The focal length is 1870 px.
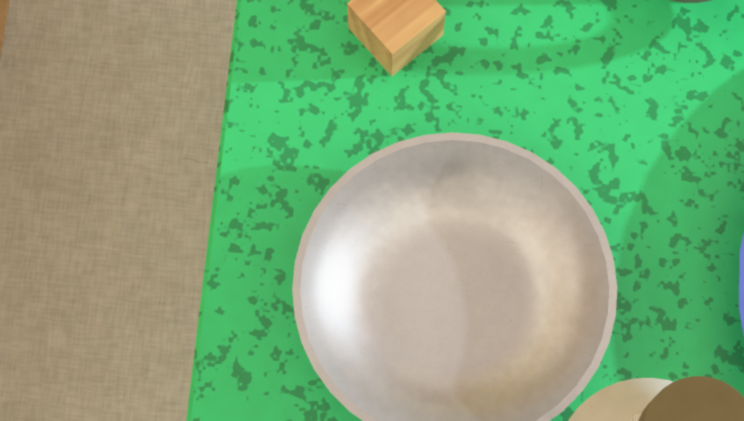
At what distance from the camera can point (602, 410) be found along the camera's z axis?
0.565m

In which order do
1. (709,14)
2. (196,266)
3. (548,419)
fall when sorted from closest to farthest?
(548,419), (709,14), (196,266)

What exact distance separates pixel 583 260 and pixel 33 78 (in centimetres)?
103.9

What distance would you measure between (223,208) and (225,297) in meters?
0.036

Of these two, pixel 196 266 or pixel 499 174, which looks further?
pixel 196 266

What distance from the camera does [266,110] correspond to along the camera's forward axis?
2.468 ft

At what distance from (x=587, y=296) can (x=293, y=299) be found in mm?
113

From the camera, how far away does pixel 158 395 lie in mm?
1604

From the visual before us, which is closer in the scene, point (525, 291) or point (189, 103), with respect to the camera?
point (525, 291)

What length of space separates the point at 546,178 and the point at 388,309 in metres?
0.080

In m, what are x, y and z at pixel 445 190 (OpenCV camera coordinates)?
(0.029, -0.008, 0.735)

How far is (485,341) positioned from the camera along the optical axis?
0.724 meters

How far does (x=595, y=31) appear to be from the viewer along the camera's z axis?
2.494ft

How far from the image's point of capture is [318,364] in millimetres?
701

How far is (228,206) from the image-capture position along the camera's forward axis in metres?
0.742

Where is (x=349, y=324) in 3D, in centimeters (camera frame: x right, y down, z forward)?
(-0.9, 4.4, 72.3)

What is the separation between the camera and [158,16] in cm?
169.0

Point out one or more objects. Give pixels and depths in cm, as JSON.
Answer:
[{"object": "bowl", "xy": [454, 284], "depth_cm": 73.0}]
